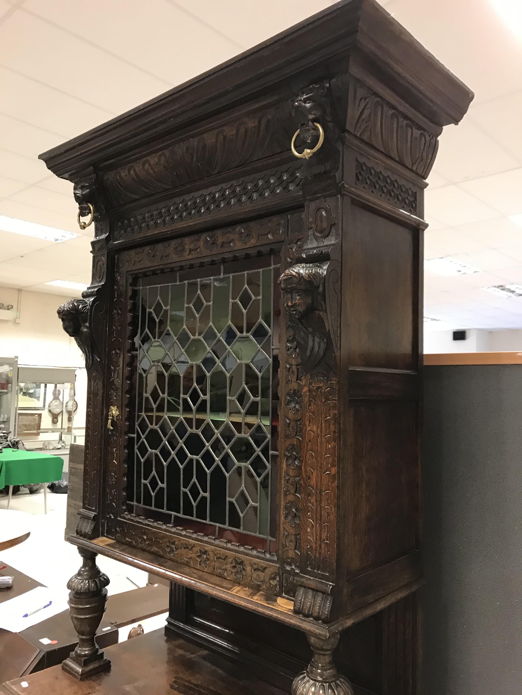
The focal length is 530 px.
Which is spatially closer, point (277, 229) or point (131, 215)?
point (277, 229)

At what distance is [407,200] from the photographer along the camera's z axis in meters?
1.17

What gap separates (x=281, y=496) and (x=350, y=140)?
0.68 metres

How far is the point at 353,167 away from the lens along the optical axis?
1.00 m

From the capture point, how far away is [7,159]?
3420 mm

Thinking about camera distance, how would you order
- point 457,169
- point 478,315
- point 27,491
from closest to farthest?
point 457,169 → point 27,491 → point 478,315

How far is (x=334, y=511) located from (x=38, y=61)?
237 centimetres

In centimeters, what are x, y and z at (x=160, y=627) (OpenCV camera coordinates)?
(-50, 140, 267)

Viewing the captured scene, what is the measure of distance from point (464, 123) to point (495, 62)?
53cm

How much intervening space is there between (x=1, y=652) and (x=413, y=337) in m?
1.89

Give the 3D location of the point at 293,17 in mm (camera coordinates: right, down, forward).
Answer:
(125, -1258, 2037)

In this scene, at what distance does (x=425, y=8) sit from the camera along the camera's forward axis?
196cm

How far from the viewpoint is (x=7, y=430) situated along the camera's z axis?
269 inches

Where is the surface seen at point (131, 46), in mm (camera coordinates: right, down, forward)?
(-539, -1252, 2217)

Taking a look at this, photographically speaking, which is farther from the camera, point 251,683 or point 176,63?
point 176,63

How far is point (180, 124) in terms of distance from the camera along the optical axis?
1180 millimetres

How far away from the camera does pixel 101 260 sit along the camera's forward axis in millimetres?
1483

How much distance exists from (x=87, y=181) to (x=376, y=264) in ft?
2.78

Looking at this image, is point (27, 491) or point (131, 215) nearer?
point (131, 215)

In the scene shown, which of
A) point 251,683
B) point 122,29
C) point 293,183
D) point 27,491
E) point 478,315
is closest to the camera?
point 293,183

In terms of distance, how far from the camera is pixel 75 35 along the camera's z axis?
216cm

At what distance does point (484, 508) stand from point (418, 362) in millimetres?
359

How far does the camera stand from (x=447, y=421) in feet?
4.14
